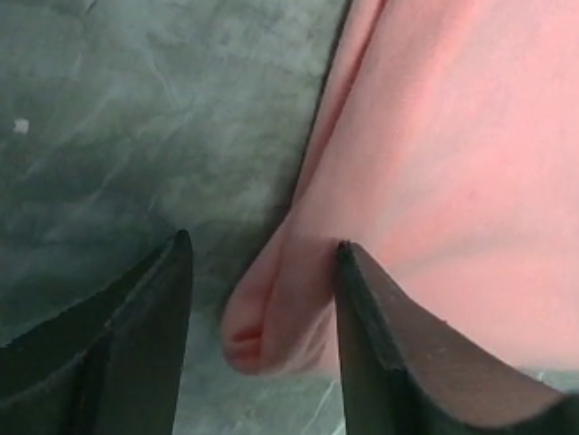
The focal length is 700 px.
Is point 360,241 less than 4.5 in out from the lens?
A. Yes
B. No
B
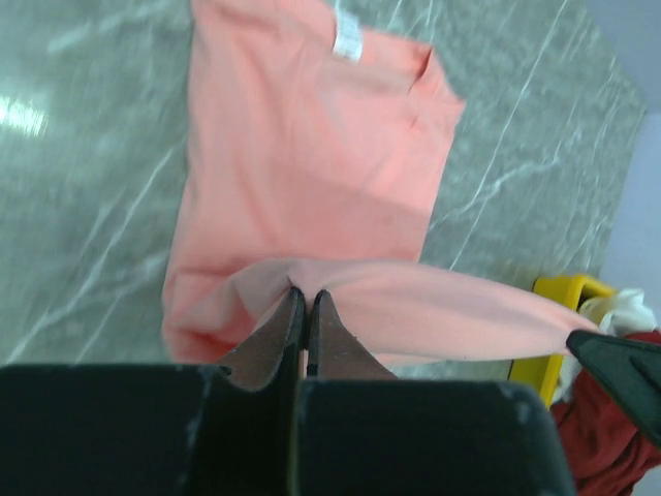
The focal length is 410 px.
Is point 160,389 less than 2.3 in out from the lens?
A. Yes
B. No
A
